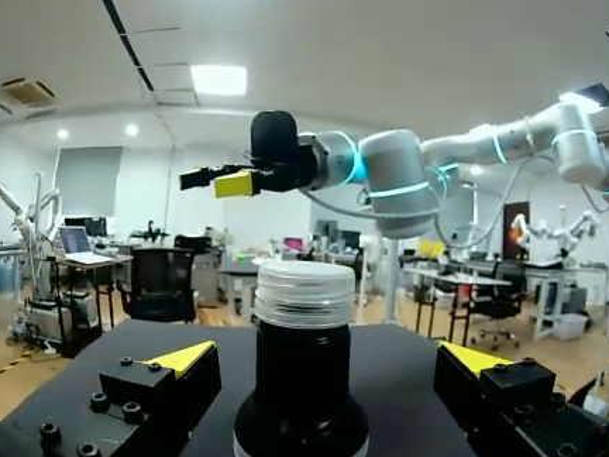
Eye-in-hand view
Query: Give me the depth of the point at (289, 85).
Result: roughly 2.31 m
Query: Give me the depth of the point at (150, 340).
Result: roughly 0.47 m
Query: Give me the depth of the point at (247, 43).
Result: roughly 1.75 m
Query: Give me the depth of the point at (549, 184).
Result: roughly 3.84 m
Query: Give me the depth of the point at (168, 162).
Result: roughly 3.42 m
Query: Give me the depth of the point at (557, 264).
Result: roughly 2.84 m
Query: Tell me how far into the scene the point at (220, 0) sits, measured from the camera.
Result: roughly 1.32 m
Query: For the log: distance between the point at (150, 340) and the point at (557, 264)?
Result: roughly 4.28 m
